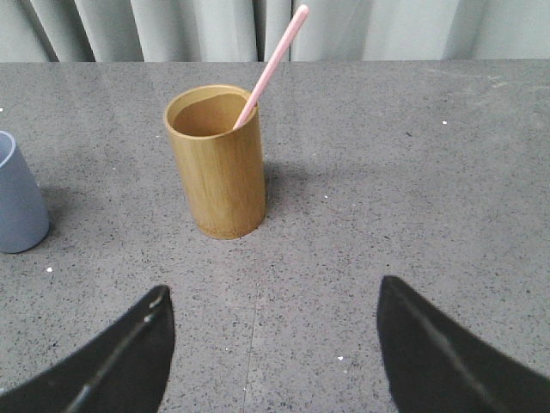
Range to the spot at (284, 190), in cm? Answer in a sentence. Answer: The camera is separated from the spot at (284, 190) by 47 cm.
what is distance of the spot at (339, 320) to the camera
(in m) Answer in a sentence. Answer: Relative to the camera, the spot at (339, 320) sits at a depth of 0.36 m.
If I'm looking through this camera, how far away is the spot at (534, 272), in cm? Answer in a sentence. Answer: The distance from the camera to the spot at (534, 272) is 39 cm.
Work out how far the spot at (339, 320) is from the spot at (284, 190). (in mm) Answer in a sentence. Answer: The distance of the spot at (339, 320) from the spot at (284, 190) is about 166 mm.
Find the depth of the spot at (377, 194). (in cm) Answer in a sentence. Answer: The range from the camera to the spot at (377, 194) is 46 cm.
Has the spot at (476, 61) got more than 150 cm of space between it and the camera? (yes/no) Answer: no
